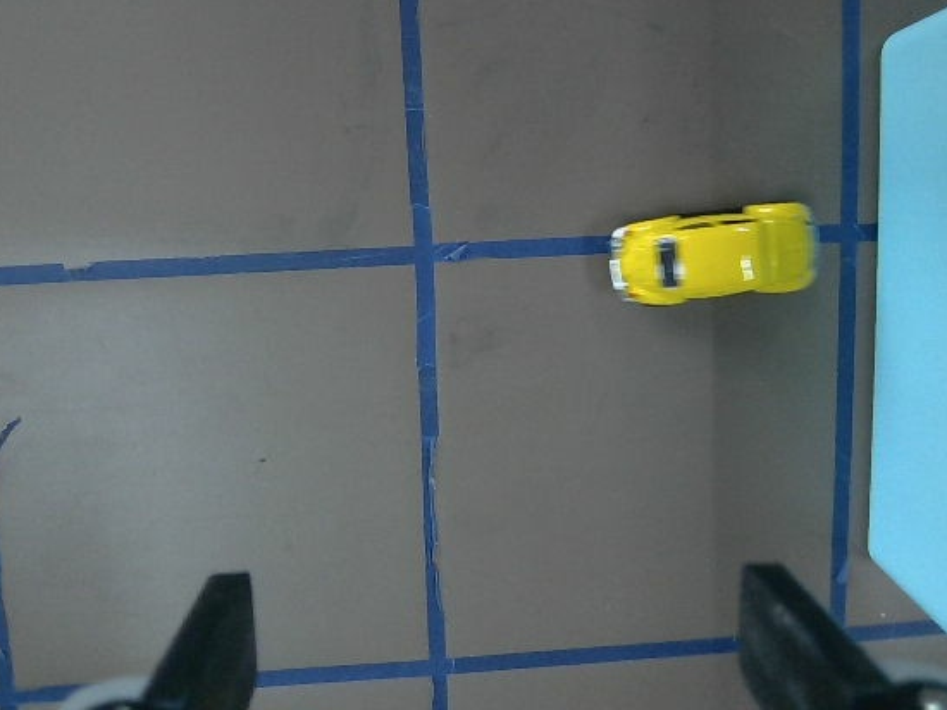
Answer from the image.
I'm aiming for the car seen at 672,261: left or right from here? right
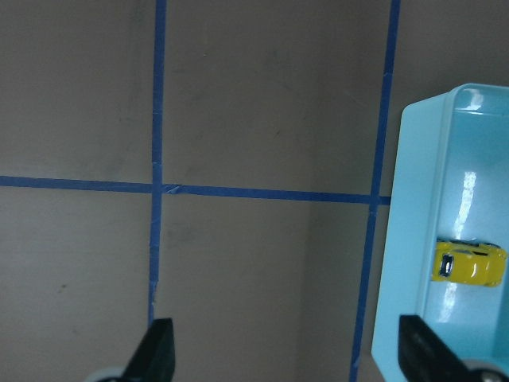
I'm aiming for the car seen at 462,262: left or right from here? right
